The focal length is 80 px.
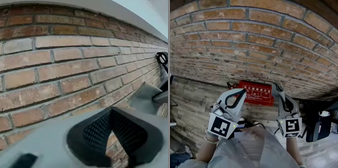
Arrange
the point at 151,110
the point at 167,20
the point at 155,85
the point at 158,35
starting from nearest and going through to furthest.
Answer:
the point at 151,110
the point at 155,85
the point at 158,35
the point at 167,20

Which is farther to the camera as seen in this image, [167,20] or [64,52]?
[167,20]

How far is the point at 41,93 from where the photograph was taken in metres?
0.265

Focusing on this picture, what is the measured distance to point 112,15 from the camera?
354mm

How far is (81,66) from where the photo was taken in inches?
12.62

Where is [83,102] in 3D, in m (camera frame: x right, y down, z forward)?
(-0.004, 0.070, 0.309)

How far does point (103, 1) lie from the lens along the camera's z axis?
0.253 metres

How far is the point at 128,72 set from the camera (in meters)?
0.417

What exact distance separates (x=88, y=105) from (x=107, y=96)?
0.315 feet

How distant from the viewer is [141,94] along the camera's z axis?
18.0cm

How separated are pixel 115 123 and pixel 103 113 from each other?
26 millimetres

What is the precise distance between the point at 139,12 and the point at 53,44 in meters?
0.663

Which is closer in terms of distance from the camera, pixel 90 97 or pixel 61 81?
pixel 61 81

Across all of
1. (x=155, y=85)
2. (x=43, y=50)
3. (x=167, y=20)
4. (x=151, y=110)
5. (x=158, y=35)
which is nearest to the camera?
(x=151, y=110)

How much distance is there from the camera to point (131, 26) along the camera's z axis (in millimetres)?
509

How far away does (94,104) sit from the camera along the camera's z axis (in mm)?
324

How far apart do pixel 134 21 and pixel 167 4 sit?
11.000 feet

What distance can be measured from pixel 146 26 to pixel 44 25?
0.815 m

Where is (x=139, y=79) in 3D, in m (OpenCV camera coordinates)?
(0.365, -0.016, 0.450)

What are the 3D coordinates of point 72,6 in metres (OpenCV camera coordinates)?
(-0.087, -0.367, 0.294)

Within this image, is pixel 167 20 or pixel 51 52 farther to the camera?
pixel 167 20

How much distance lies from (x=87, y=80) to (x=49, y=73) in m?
0.141

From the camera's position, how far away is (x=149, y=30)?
1.825 feet
